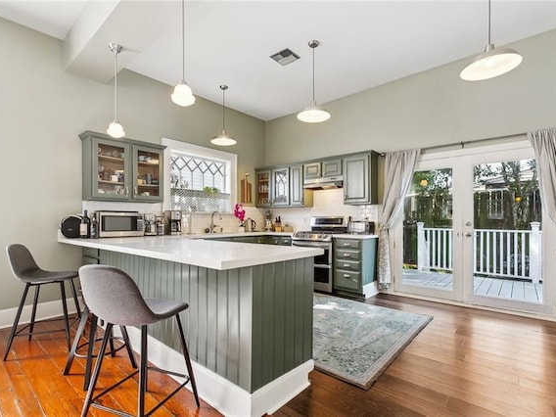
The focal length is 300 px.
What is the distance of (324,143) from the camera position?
5.47 metres

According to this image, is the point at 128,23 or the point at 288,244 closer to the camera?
the point at 128,23

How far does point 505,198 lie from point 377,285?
2.06 metres

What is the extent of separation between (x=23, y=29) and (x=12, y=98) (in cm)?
82

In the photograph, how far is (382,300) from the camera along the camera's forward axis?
424 centimetres

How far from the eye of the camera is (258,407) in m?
1.71

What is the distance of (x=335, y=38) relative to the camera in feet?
11.6

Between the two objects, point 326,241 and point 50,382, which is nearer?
point 50,382

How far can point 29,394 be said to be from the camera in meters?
1.93

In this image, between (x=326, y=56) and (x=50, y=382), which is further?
(x=326, y=56)

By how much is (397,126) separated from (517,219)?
2.00 meters

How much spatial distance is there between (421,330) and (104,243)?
3212mm

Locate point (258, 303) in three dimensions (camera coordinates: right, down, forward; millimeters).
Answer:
(-111, 552, 1718)

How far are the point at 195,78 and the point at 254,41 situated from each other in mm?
1372

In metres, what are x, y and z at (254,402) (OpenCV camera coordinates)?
(-0.14, 1.10, 1.68)

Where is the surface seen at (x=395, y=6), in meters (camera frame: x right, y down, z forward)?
(1.19, -2.04, 3.01)

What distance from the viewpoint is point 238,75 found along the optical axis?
14.6 feet

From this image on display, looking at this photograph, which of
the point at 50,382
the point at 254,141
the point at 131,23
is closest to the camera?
the point at 50,382

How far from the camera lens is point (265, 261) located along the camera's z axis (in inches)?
64.6

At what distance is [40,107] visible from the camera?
347cm

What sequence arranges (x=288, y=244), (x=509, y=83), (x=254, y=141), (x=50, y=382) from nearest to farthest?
(x=50, y=382), (x=509, y=83), (x=288, y=244), (x=254, y=141)

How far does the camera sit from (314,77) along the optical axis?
4.51 meters

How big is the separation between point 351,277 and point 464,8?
3409 millimetres
